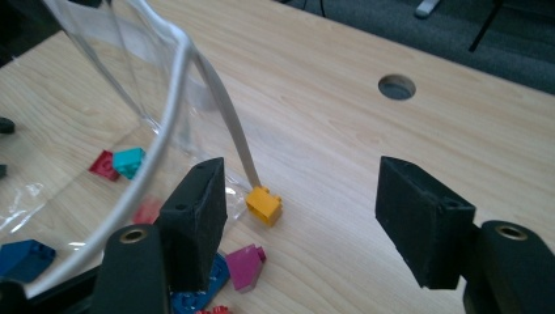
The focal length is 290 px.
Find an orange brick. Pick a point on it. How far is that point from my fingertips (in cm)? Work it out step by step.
Where the fingertips would meet: at (299, 173), depth ≈ 11.2 cm
Orange brick: at (263, 204), depth ≈ 27.8 cm
Ahead = object depth - fingertip depth = 27.8 - 11.2 = 16.6 cm
Right of the fingertips ≈ -2.2 cm
Down from the fingertips ≈ 4.0 cm
Straight-line distance = √(ahead² + right² + down²) = √(16.6² + (-2.2)² + 4.0²) = 17.2 cm
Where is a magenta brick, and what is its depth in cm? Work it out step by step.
Position in the image: (245, 266)
Opposite edges: (242, 248), (255, 287)
Span in pixels = √((255 - 242)² + (287 - 248)²) = 41 px
Real span ≈ 3.7 cm
Distance from the camera = focal length · real span / span in pixels = 290 · 3.7 / 41 = 26.2 cm
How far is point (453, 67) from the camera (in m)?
0.398
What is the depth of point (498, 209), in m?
0.292
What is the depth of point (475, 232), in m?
0.067
